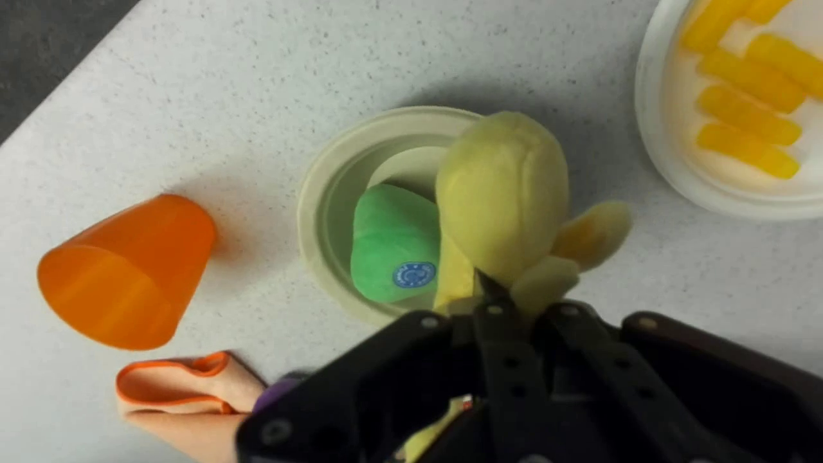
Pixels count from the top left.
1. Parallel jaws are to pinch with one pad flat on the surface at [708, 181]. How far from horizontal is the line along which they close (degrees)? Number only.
52
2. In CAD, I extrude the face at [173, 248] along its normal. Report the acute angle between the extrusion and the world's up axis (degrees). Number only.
79
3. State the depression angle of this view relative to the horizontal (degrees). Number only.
56
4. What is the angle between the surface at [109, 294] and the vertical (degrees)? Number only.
9
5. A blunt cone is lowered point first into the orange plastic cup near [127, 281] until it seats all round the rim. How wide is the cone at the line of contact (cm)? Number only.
7.2
